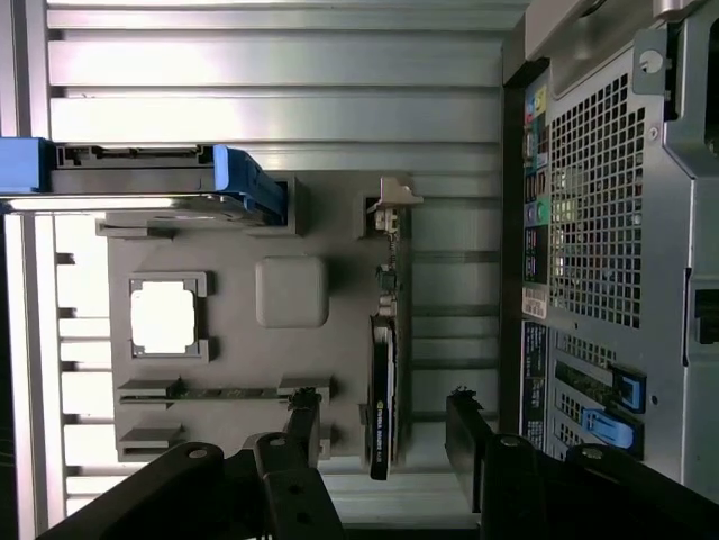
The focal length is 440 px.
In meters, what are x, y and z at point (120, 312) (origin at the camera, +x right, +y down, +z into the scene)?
(-0.172, 0.026, 0.318)

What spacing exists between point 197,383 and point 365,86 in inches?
9.75

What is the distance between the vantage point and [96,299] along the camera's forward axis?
327mm

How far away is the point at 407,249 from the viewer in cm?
32.3

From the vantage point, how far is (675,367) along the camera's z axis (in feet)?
0.539

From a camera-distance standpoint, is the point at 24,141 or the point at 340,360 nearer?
the point at 24,141

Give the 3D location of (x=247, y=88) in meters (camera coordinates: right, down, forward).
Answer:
(-0.080, -0.135, 0.318)

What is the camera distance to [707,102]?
17.0 cm

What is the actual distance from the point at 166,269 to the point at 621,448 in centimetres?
29.4

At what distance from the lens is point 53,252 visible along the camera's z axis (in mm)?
324

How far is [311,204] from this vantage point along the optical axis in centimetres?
31.8

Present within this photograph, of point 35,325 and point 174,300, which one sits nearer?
point 174,300

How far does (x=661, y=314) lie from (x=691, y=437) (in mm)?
46

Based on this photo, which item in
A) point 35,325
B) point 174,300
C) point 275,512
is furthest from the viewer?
point 35,325

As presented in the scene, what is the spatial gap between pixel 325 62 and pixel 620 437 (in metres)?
0.292

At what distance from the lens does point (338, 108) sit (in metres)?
0.319

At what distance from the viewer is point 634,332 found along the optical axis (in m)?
0.188
